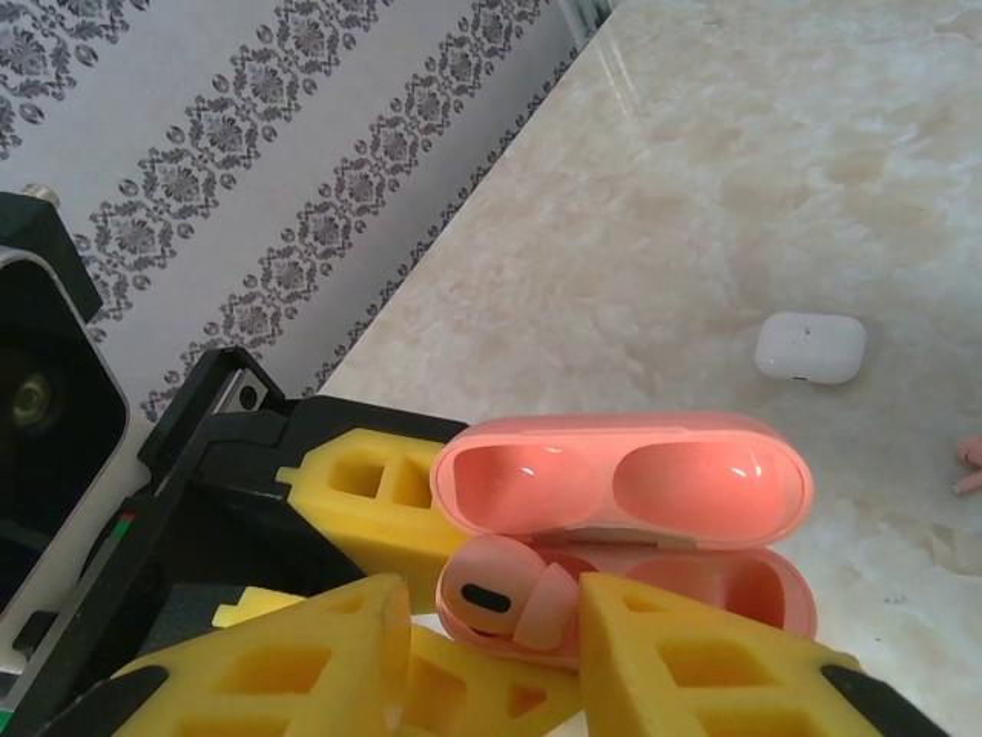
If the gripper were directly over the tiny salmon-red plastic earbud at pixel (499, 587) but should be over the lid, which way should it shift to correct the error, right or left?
right
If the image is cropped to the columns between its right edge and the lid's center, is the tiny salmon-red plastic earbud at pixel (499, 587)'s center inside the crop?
no
